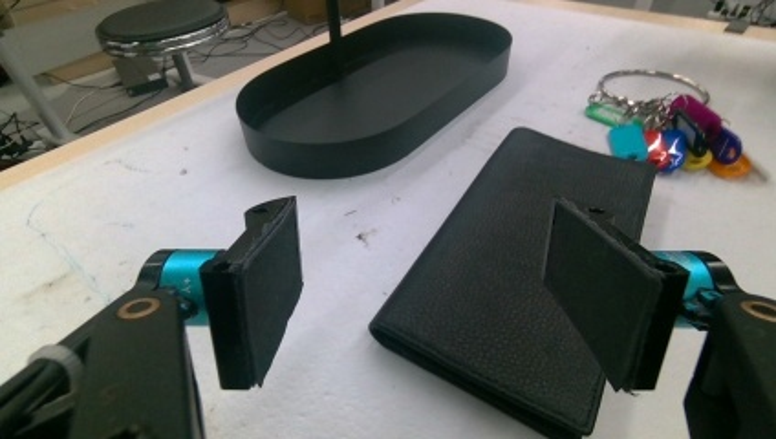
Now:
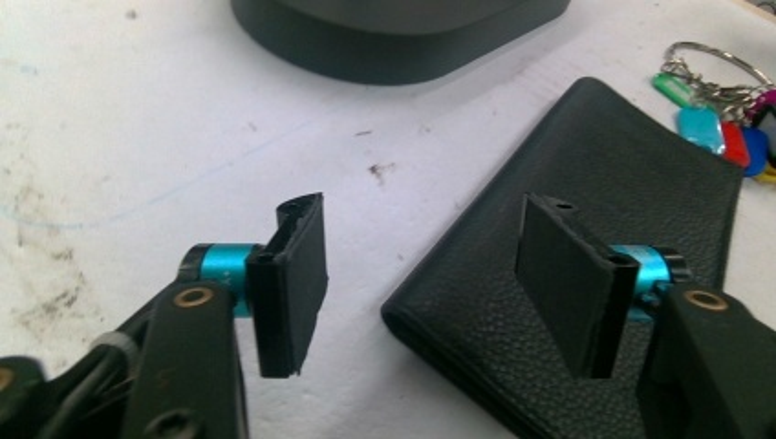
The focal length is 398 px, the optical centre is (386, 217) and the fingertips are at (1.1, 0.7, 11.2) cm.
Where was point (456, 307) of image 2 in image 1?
[435, 316]
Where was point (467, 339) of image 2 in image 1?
[452, 344]
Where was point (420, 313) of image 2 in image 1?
[401, 326]
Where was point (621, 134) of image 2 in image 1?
[552, 164]
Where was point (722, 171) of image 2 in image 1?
[637, 173]
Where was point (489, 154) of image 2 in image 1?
[448, 205]
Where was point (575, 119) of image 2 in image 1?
[512, 160]
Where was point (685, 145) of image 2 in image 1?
[604, 159]
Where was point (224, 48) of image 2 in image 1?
[246, 178]
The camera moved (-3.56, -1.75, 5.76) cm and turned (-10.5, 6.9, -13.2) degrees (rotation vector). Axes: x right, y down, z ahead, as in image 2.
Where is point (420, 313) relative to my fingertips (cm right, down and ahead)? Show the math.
In image 1: (401, 326)
Lens distortion: small
Without the rotation = (401, 326) rotated by (10.5, -6.9, 13.2) degrees = (337, 247)
Parallax in x = 337 − 420 = -83 px
Pixels from centre = 337 − 386 = -49 px
Depth = (focal length × move right − pixels from centre × move ahead) / parallax = (398 × (-3.56) − (-49) × 5.76) / (-83) = (-1416.88 − (-282.24)) / (-83) = -1134.64 / (-83) = 13.7 cm
Right of the camera = (x − centre x) × depth / focal length = (420 − 386) × 13.7 / 398 = 1.2 cm
Down from the camera = (y − centre y) × depth / focal length = (313 − 217) × 13.7 / 398 = 3.3 cm
Offset = (right, down, depth) − fingertips = (1.2, 3.3, 13.7) − (1.1, 0.7, 11.2) = (0.1, 2.6, 2.5) cm
Would closing now pinch that exact spot? no
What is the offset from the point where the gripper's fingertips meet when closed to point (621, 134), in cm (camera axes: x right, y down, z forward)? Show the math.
In image 1: (552, 164)
Lens distortion: small
Without the rotation = (552, 164) rotated by (10.5, -6.9, 13.2) degrees = (519, 126)
Parallax in x = 519 − 621 = -102 px
Pixels from centre = 519 − 386 = 133 px
Depth = (focal length × move right − pixels from centre × move ahead) / parallax = (398 × (-3.56) − 133 × 5.76) / (-102) = (-1416.88 − 766.08) / (-102) = -2182.96 / (-102) = 21.4 cm
Right of the camera ≈ 12.7 cm
Down from the camera ≈ -4.6 cm
Offset = (right, down, depth) − fingertips = (12.7, -4.6, 21.4) − (1.1, 0.7, 11.2) = (11.6, -5.3, 10.2) cm
Would closing now pinch that exact spot? no
